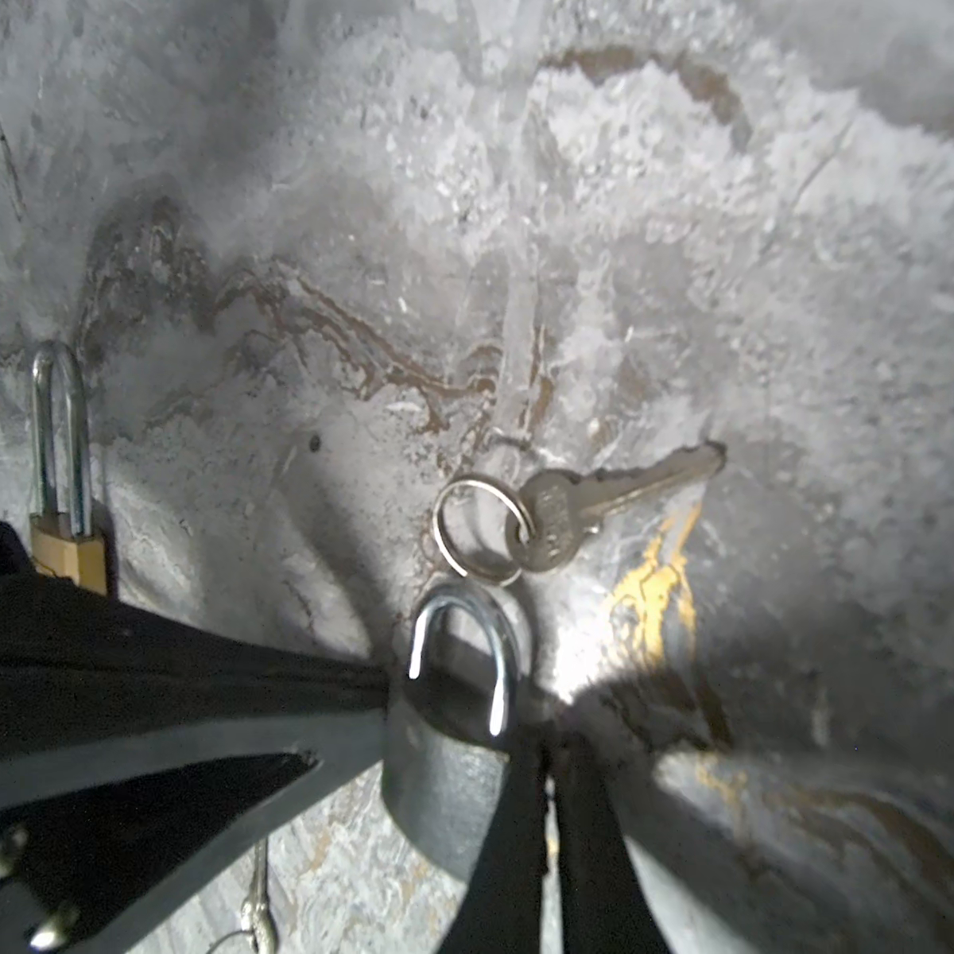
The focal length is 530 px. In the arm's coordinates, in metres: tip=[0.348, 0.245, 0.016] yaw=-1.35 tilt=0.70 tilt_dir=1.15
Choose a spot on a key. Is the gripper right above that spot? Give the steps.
Key: pixel (572, 505)
Where the gripper would land: (563, 750)
Error right in the picture ≈ 0.003 m
Error up in the picture ≈ 0.043 m
Picture right, in the arm's axes = (cos(yaw), sin(yaw)) = (cos(-1.35), sin(-1.35)) = (0.219, -0.976)
Picture up, in the arm's axes = (-sin(yaw), cos(yaw)) = (0.976, 0.219)
Move = error right × picture right + error up × picture up = 0.003 × (0.219, -0.976) + 0.043 × (0.976, 0.219) = (0.043, 0.006) m
Goal = tip + move = (0.348, 0.245) + (0.043, 0.006) = (0.391, 0.251) m
Distance to move = √(0.043² + 0.006²) = 0.043 m
Lined up (within 0.02 m)? 0.043 ≥ 0.02, so no
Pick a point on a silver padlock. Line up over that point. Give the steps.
Silver padlock: pixel (444, 760)
Where the gripper would land: (563, 750)
Error right in the picture ≈ -0.020 m
Error up in the picture ≈ -0.003 m
Picture right, in the arm's axes = (cos(yaw), sin(yaw)) = (cos(-1.35), sin(-1.35)) = (0.219, -0.976)
Picture up, in the arm's axes = (-sin(yaw), cos(yaw)) = (0.976, 0.219)
Move = error right × picture right + error up × picture up = -0.020 × (0.219, -0.976) + (-0.003) × (0.976, 0.219) = (-0.007, 0.019) m
Goal = tip + move = (0.348, 0.245) + (-0.007, 0.019) = (0.341, 0.264) m
Distance to move = √((-0.007)² + 0.019²) = 0.02025 m
Already lined up (within 0.02 m)? 0.02025 ≥ 0.02, so no
